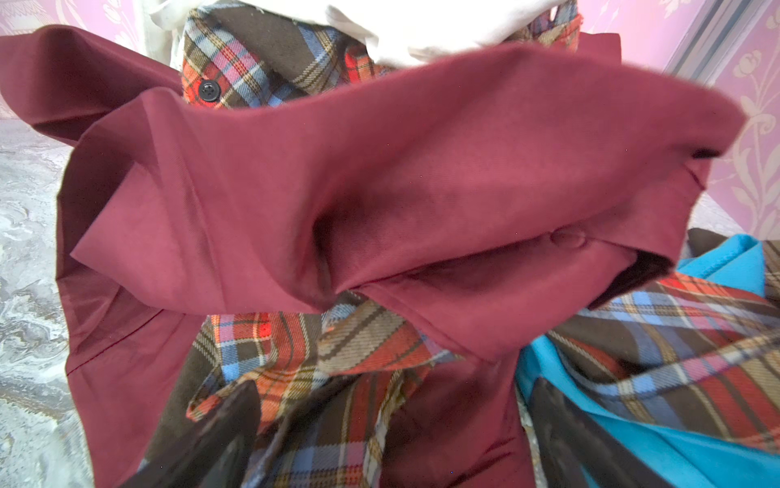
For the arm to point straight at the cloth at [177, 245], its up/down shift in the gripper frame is 0.024 metres up.
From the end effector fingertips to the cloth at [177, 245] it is 0.121 metres.
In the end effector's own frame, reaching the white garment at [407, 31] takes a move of 0.010 metres to the right, 0.112 metres up and 0.103 metres forward.
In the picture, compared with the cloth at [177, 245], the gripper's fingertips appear lower.
